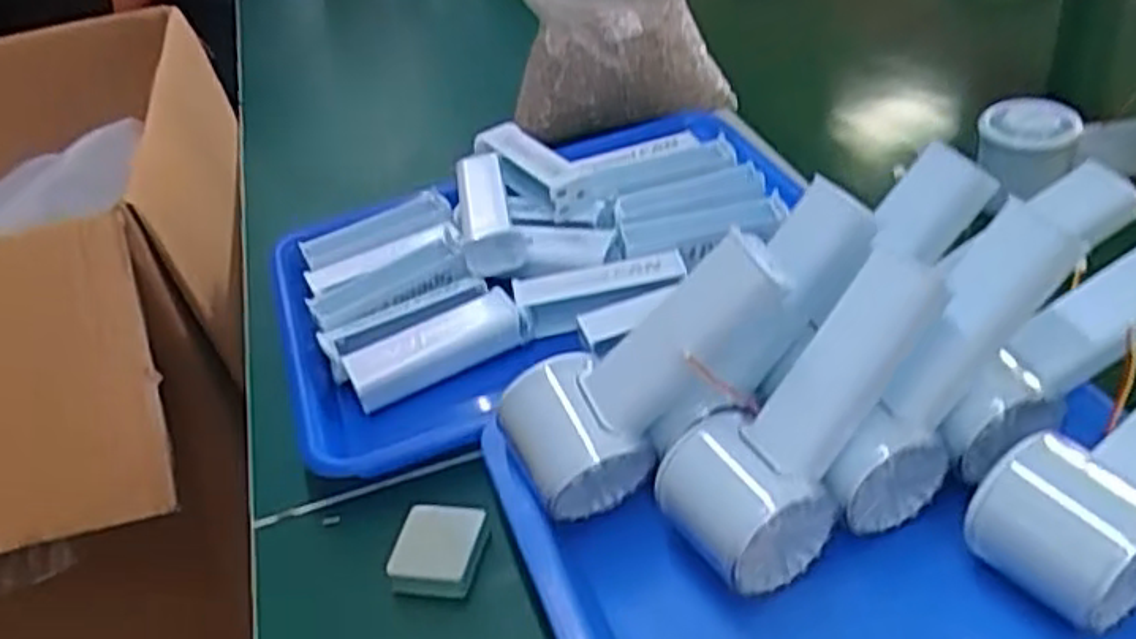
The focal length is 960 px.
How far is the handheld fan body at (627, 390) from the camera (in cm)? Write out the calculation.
Edge pixels: (523, 466), (788, 284)
Actual span ≈ 13.8 cm
Span in the image = √((788 - 523)² + (466 - 284)²) = 321 px
Depth = focal length × actual span / span in the image = 960 × 13.8 / 321 = 41.3 cm
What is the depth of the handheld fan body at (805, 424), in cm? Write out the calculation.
Edge pixels: (689, 543), (947, 295)
Actual span ≈ 14.8 cm
Span in the image = √((947 - 689)² + (543 - 295)²) = 358 px
Depth = focal length × actual span / span in the image = 960 × 14.8 / 358 = 39.7 cm
